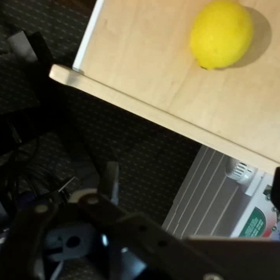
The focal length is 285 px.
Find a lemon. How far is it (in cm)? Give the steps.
Location: (220, 34)
Edges: (189, 35), (252, 35)
Size in pixels = 252 - 189 = 63 px
True size ≈ 7.0 cm
Depth = focal length * true size / size in pixels = 285 * 7.0 / 63 = 31.7 cm
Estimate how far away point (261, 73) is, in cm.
38.0
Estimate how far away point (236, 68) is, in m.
0.379
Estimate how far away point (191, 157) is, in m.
1.157
